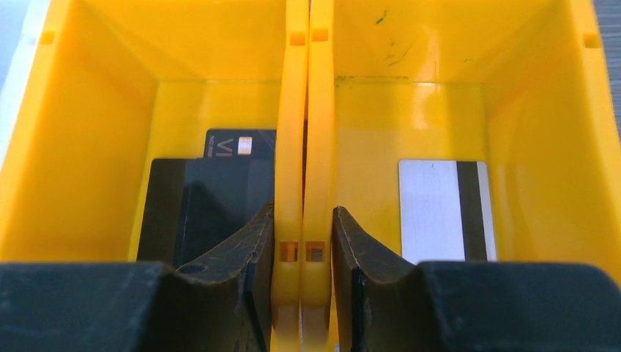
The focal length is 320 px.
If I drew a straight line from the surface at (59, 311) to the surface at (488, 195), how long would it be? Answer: 21.2 centimeters
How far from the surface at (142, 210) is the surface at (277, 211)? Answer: 13.3 centimeters
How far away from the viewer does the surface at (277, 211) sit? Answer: 12.1 centimeters
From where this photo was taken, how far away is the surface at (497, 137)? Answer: 19.4 centimeters
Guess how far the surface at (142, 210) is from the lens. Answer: 20.8 centimeters
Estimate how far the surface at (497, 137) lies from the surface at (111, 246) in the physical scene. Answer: 24.3 centimeters
